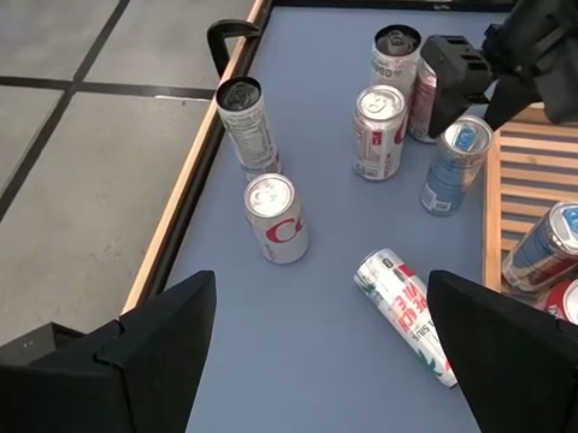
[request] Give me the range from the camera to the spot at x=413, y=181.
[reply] 575 millimeters
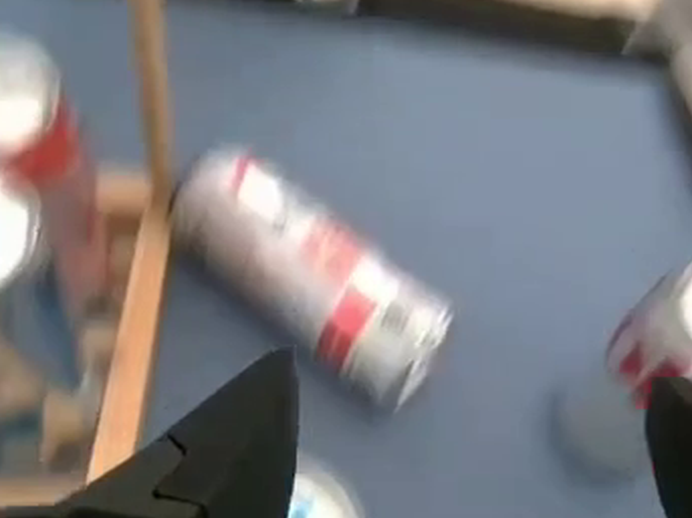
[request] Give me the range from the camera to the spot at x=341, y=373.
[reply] 351 millimeters
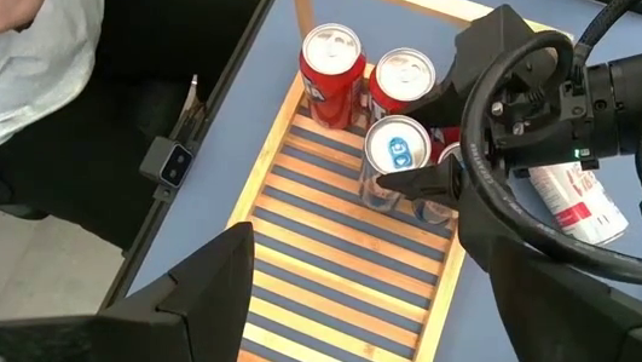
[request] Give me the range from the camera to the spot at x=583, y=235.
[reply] 388 millimeters
